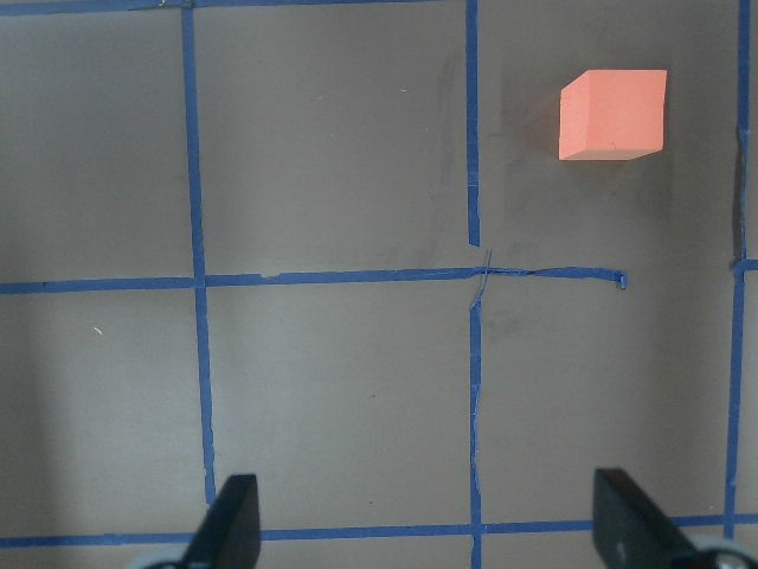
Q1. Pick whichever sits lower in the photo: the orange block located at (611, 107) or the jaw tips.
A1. In the photo, the jaw tips appear lower than the orange block located at (611, 107).

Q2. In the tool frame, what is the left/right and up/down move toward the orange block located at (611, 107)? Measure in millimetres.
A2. It's 160 millimetres to the right and 166 millimetres up in the gripper's frame.

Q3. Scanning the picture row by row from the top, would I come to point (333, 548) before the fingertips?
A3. No.

